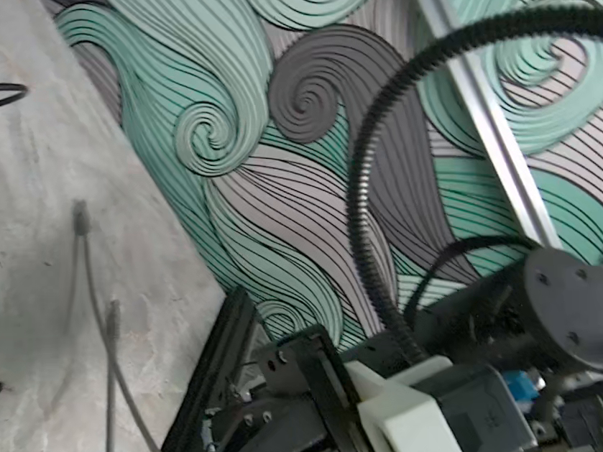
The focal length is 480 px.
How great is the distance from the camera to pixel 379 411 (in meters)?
0.200

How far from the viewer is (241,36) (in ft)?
2.358

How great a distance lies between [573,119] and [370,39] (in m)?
0.257

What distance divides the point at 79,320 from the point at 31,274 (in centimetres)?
6.6

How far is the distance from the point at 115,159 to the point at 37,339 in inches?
12.33

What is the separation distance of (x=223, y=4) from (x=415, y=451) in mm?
650

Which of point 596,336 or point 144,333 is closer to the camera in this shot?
point 596,336

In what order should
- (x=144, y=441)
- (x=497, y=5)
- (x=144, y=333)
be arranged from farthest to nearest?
1. (x=497, y=5)
2. (x=144, y=333)
3. (x=144, y=441)

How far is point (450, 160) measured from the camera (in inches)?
30.07

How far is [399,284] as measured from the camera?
0.831 m

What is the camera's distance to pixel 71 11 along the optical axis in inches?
27.71

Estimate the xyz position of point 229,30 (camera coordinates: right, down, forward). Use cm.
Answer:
(-10.6, -25.8, 71.5)

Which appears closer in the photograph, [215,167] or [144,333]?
[144,333]

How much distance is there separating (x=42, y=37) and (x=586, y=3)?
2.115 ft

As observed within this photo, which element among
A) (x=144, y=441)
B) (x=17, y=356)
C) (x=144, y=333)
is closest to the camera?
(x=17, y=356)

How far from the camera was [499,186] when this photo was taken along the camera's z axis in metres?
0.755

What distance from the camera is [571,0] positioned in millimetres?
700

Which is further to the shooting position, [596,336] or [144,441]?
[144,441]

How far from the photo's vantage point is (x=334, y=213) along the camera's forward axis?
2.620 ft

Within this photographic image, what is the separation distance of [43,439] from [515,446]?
0.323 metres

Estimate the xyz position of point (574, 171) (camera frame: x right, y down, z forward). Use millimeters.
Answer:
(322, -59, 764)

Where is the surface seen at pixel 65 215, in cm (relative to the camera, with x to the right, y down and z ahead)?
(-25.5, -1.3, 48.7)

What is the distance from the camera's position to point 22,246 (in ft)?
1.340
